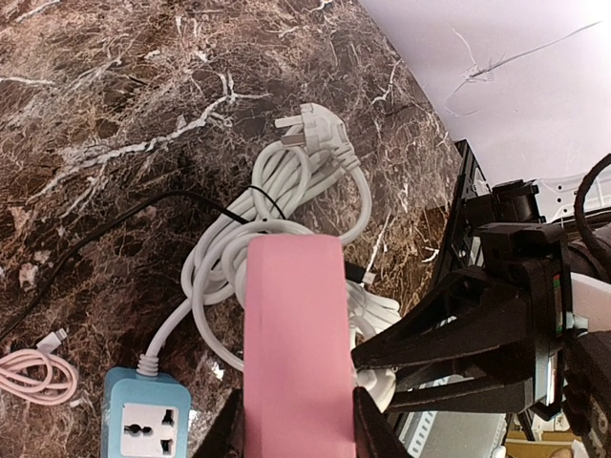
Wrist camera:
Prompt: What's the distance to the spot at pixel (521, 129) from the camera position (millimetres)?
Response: 563 mm.

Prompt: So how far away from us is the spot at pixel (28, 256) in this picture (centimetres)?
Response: 15.0 cm.

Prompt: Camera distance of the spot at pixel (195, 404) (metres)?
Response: 0.199 m.

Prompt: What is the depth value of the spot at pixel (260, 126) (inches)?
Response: 11.1 in.

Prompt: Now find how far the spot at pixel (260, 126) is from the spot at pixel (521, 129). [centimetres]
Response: 59.7 cm.

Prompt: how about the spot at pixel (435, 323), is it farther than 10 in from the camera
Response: No.

